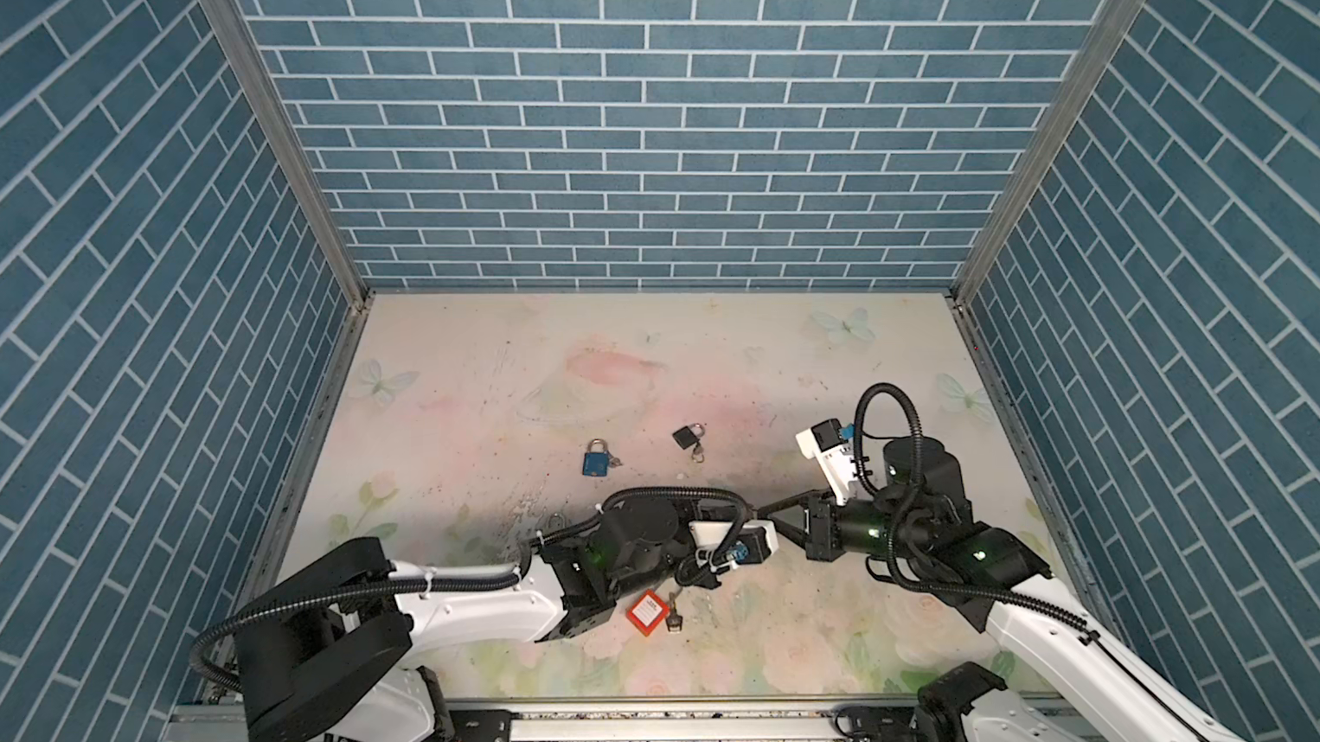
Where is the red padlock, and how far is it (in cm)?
(648, 612), 83.9 cm
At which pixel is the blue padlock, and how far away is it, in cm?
(595, 461), 99.3 cm
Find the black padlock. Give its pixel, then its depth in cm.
(686, 437), 102.6 cm
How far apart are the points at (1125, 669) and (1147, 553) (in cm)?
46.6
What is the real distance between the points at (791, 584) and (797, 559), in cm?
3.5
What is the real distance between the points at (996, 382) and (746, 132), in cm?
65.3
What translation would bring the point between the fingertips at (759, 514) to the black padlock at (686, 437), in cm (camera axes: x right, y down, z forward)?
-6.7, -5.4, 26.9
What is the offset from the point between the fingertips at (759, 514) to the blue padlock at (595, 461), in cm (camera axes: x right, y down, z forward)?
-21.1, -2.1, 23.6
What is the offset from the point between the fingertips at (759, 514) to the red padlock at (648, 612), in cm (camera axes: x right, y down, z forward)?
-13.1, 15.1, 8.1
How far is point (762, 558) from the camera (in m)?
0.632
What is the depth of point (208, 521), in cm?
84.3
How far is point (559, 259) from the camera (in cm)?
121.5
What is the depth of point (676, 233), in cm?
117.0
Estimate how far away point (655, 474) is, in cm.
98.7
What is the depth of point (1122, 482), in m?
0.873
